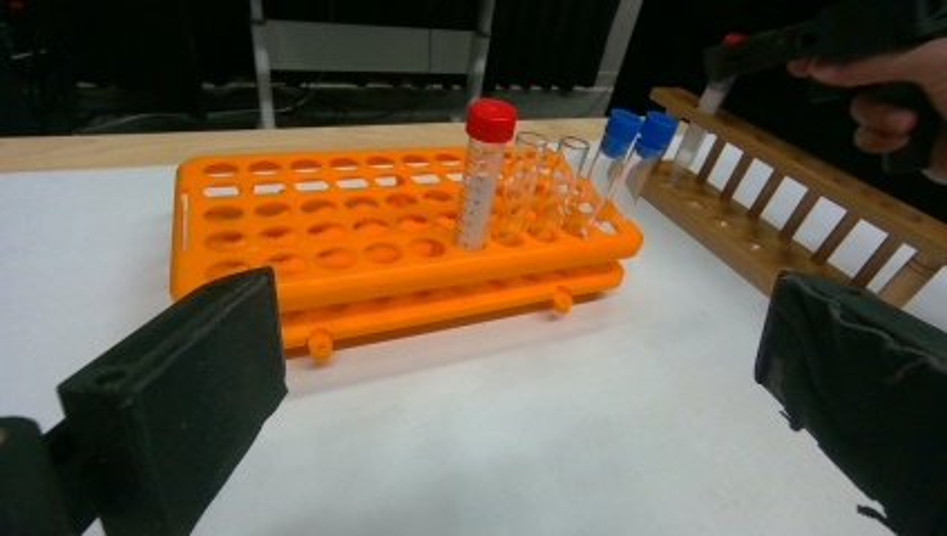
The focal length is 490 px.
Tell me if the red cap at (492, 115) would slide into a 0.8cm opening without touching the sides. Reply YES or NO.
NO
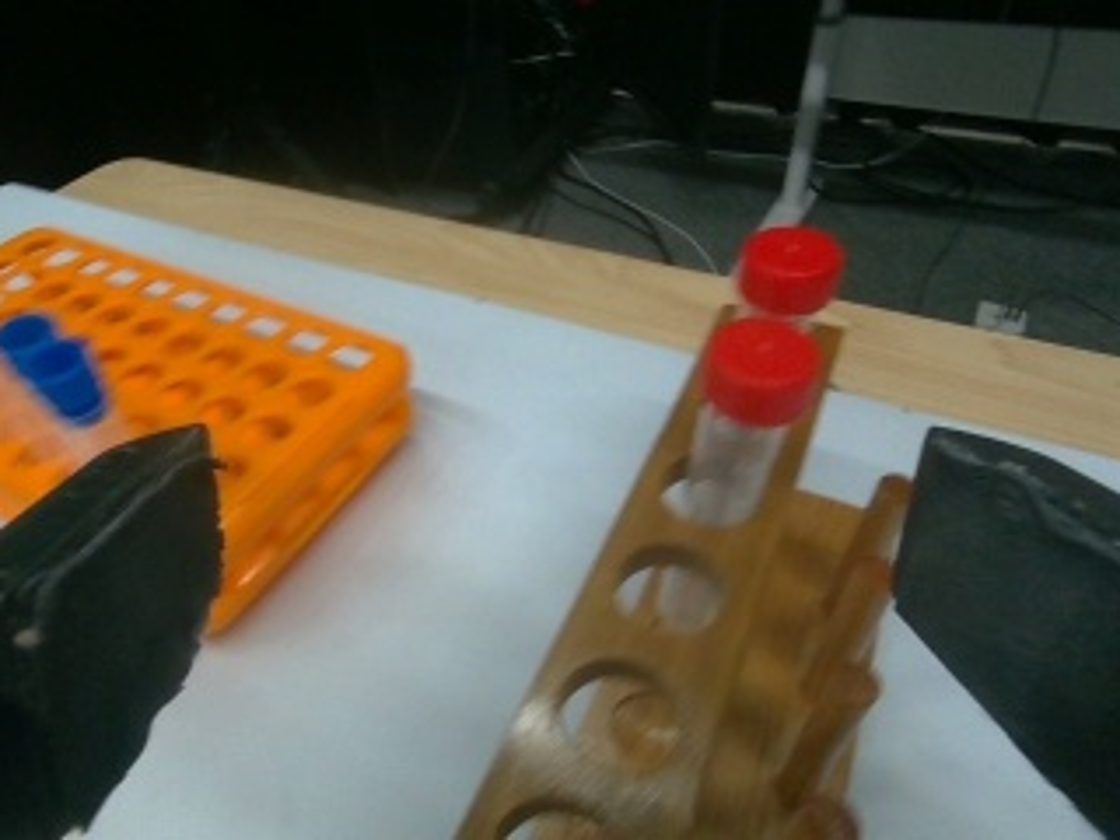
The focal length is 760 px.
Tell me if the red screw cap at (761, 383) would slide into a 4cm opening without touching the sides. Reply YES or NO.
YES
